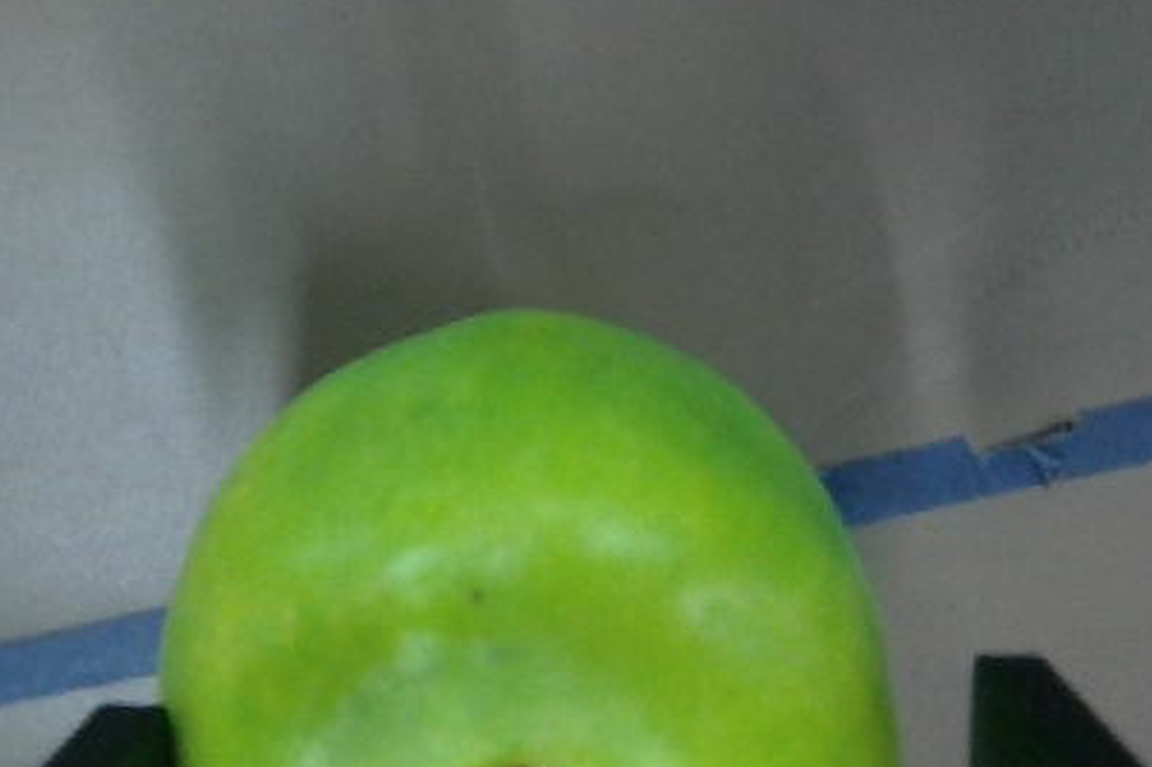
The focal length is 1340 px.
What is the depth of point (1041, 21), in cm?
17.5
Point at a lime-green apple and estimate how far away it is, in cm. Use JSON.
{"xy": [524, 627], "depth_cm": 11.9}
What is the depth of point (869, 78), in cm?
17.7
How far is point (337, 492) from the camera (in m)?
0.126
